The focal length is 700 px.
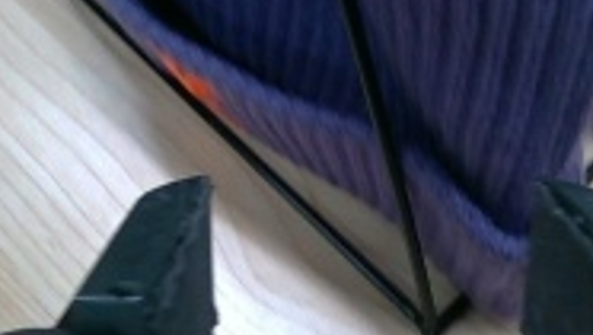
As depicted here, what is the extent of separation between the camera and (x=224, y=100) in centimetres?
19.3

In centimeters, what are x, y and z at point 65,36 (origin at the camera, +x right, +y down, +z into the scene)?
(-8.1, -4.6, 24.7)

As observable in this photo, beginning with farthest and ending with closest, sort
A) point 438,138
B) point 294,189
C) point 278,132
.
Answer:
point 294,189 > point 278,132 > point 438,138

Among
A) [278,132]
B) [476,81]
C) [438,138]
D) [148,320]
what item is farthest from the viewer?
[278,132]

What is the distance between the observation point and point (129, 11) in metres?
0.194

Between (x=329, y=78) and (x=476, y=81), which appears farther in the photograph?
(x=329, y=78)

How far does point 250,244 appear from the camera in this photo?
20.7 cm

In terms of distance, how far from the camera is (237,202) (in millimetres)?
215

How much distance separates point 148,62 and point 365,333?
0.117m

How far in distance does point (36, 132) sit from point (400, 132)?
13.0 centimetres

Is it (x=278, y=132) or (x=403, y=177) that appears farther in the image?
(x=278, y=132)

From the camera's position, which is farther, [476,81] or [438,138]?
[438,138]

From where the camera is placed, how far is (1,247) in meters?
0.205

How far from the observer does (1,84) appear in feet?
0.775

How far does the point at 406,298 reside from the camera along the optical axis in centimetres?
19.8

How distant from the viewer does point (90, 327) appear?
0.071 meters

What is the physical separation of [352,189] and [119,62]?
0.322 ft

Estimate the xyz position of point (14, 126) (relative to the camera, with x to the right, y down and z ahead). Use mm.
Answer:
(-92, -13, 228)

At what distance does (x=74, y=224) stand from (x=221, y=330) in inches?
2.21

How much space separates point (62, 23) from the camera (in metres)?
0.250

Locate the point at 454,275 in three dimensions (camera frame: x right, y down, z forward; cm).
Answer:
(4.1, 2.8, 17.8)

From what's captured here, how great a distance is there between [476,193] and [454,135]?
0.049 feet
